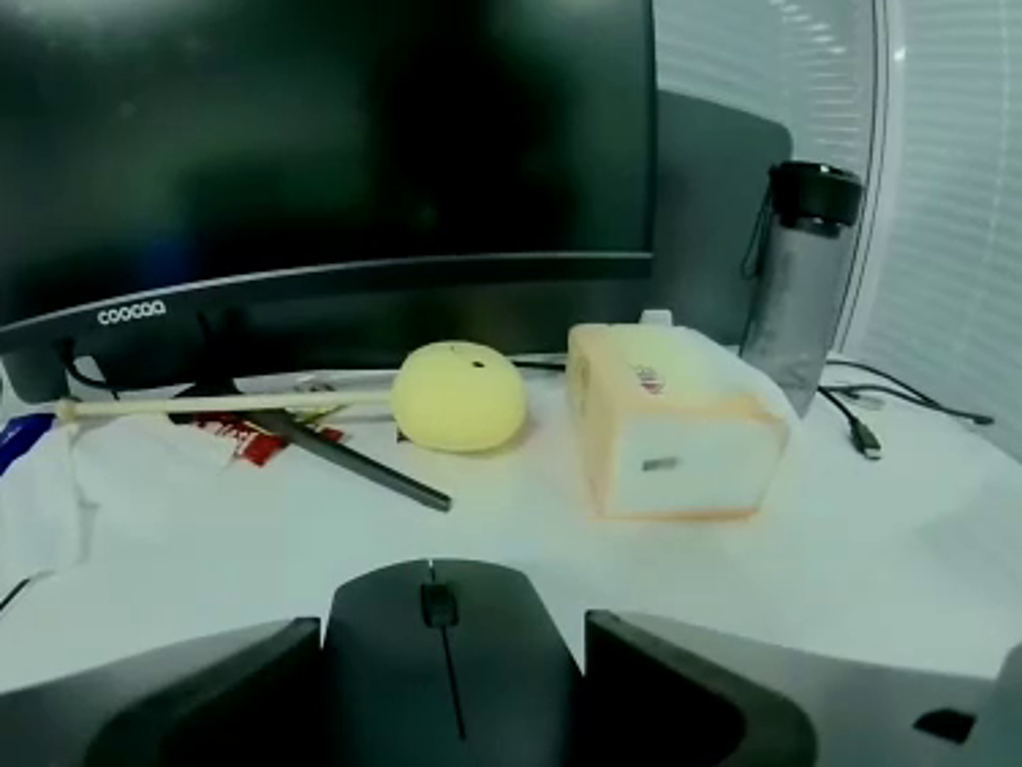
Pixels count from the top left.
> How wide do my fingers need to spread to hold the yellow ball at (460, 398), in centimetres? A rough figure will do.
Close to 8 cm.
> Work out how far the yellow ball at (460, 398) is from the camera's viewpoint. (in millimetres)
233 mm from the camera.
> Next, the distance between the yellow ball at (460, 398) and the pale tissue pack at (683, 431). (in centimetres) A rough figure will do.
That's roughly 12 cm.
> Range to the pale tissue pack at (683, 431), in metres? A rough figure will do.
Approximately 0.18 m.
